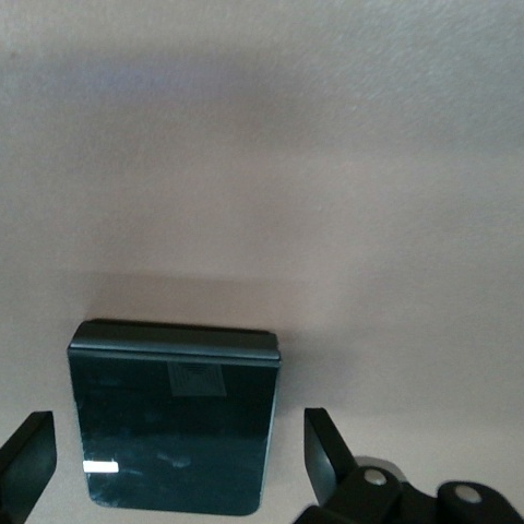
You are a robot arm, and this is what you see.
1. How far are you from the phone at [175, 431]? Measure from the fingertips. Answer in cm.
1.3cm.
